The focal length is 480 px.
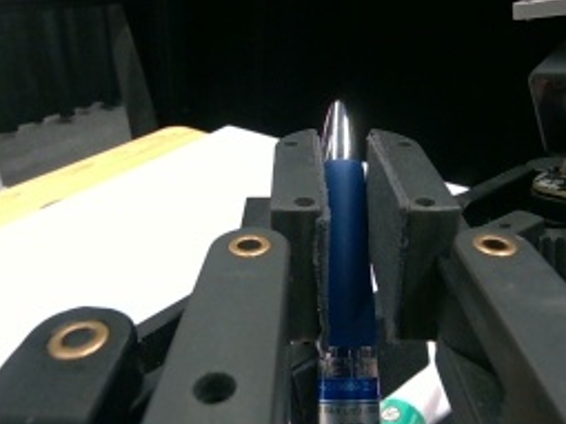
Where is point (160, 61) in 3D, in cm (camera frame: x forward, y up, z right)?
(142.2, 44.5, -35.7)

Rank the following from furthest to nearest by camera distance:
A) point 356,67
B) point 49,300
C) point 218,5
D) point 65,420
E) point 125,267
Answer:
point 218,5 → point 356,67 → point 125,267 → point 49,300 → point 65,420

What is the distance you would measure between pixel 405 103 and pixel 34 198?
2.323ft

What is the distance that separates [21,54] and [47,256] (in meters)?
2.11

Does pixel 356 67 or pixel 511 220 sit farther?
pixel 356 67

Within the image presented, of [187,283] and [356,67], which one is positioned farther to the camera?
[356,67]

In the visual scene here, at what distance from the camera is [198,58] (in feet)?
4.65

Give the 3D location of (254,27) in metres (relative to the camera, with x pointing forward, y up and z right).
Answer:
(1.216, 0.470, -0.072)

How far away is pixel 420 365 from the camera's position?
0.384ft

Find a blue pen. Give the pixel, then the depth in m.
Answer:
(347,229), 0.094 m

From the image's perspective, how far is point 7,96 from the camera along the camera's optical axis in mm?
2148

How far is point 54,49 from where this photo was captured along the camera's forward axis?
7.331ft

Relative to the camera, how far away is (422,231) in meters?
0.07

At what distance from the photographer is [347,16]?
3.304 feet

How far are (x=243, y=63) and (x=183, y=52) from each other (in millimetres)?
246

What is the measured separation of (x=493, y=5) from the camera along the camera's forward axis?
2.628ft

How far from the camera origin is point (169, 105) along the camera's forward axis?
1.47m

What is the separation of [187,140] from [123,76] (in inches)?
38.46
